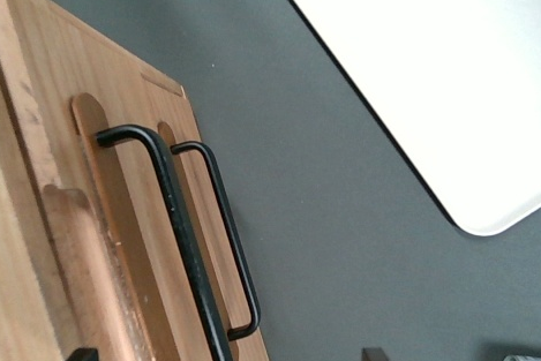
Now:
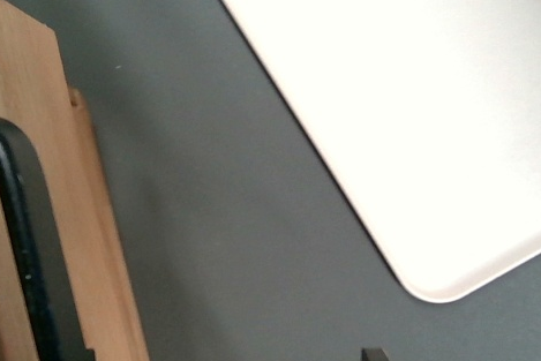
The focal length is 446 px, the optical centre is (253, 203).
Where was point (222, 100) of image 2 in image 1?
[299, 86]
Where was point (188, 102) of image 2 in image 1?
[272, 89]
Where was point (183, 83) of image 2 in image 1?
[267, 74]
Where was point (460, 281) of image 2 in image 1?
[502, 218]
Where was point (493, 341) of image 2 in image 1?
[531, 265]
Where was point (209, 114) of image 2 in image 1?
[289, 98]
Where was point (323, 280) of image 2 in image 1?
[389, 225]
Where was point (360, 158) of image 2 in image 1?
[414, 124]
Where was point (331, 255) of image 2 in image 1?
[395, 204]
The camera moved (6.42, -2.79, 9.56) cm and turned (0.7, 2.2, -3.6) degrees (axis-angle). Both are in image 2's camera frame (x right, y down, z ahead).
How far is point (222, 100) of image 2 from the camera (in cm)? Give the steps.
Same point in image 1: (299, 86)
Lens distortion: small
Corrected for the turn = (299, 86) rotated by (-0.7, -2.2, 3.6) degrees = (289, 95)
Disparity in x = 289 - 222 = 67 px
Pixels from centre = 289 - 253 = 36 px
Depth = (focal length · move right - pixels from centre · move ahead) / disparity = (446 · 6.42 - 36 · 9.56) / 67 = (2863.32 - 344.16) / 67 = 2519.16 / 67 = 37.6 cm
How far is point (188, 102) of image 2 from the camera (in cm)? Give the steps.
Same point in image 1: (272, 89)
Lens distortion: small
Corrected for the turn = (272, 89) rotated by (-0.7, -2.2, 3.6) degrees = (262, 96)
Disparity in x = 262 - 188 = 74 px
Pixels from centre = 262 - 253 = 9 px
Depth = (focal length · move right - pixels from centre · move ahead) / disparity = (446 · 6.42 - 9 · 9.56) / 74 = (2863.32 - 86.04) / 74 = 2777.28 / 74 = 37.5 cm
